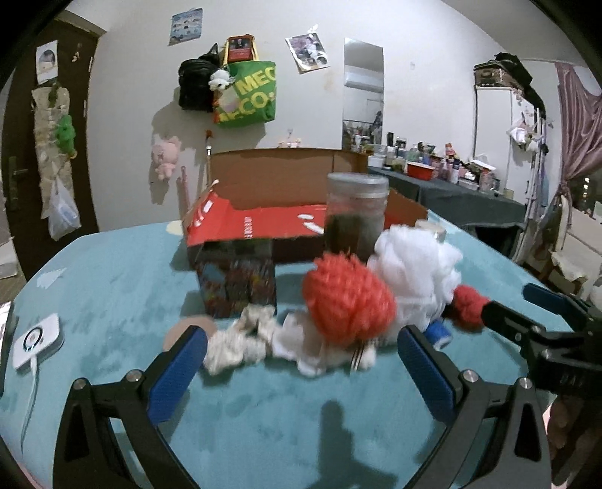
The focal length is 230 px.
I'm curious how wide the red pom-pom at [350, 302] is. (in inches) About 2.7 in
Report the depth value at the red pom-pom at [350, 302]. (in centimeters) About 14.1 cm
